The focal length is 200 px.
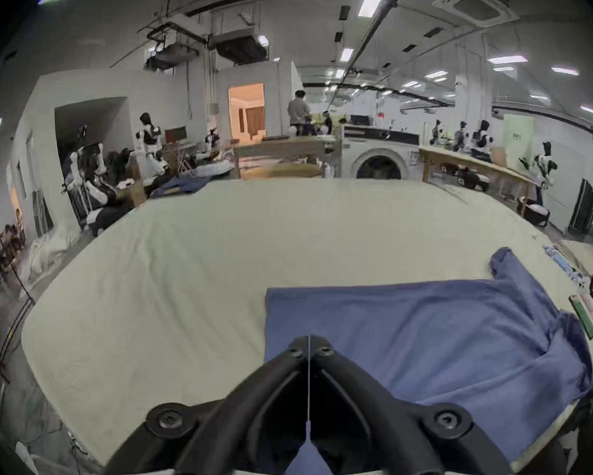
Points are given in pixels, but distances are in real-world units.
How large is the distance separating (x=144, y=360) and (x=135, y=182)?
3.179 meters

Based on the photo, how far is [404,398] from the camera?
150 mm

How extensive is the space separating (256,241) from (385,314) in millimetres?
315

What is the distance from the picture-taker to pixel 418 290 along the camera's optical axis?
279 mm

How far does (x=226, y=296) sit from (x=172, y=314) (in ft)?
0.319

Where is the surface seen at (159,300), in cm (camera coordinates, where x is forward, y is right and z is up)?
(29.0, -24.5, -10.8)

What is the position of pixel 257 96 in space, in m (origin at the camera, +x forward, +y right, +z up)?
(5.232, -1.272, 4.448)

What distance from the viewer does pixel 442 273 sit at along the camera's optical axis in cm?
32.7

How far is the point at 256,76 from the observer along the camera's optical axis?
4697mm

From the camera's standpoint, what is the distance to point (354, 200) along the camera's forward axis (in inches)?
26.70

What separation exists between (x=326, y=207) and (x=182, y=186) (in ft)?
2.274

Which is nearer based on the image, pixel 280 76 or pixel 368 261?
pixel 368 261

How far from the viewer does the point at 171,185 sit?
2.859ft

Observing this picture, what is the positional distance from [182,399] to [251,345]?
0.118 meters

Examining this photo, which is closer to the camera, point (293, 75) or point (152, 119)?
point (152, 119)

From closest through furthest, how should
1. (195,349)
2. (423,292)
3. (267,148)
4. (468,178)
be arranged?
(195,349) → (423,292) → (267,148) → (468,178)

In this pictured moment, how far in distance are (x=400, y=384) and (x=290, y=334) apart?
0.154 m

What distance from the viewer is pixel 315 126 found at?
2.477 metres

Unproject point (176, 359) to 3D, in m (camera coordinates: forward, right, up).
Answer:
(0.203, -0.163, -0.159)

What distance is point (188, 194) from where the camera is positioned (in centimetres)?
82.4

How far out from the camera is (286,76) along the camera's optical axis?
186.38 inches

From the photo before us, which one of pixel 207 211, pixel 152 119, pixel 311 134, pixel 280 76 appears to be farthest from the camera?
pixel 280 76

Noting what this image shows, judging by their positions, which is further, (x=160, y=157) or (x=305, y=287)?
(x=160, y=157)
